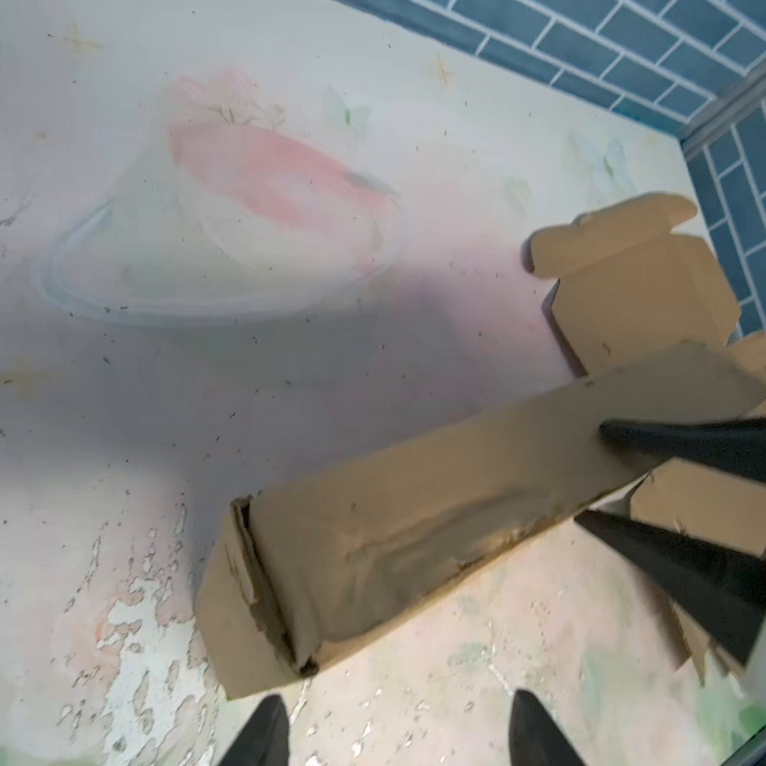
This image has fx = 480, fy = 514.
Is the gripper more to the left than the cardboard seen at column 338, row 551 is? no
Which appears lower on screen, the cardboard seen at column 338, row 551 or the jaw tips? The jaw tips.
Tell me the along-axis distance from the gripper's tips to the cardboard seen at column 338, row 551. 4.2cm forward.
